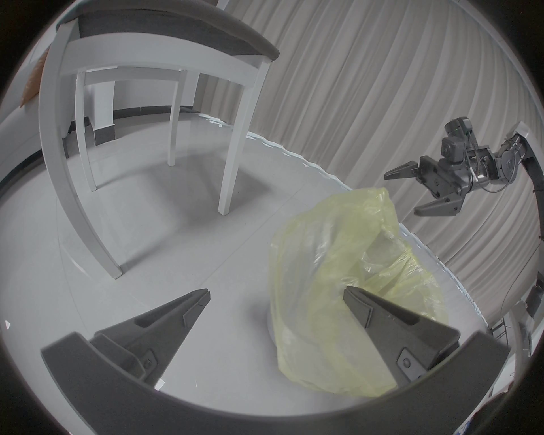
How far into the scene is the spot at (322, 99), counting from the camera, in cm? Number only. 97.9
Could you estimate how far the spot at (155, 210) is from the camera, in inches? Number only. 14.2
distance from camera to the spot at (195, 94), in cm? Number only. 132.8
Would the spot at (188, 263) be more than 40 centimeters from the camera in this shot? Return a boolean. False
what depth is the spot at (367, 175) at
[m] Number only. 1.078
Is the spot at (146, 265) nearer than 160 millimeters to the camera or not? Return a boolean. False
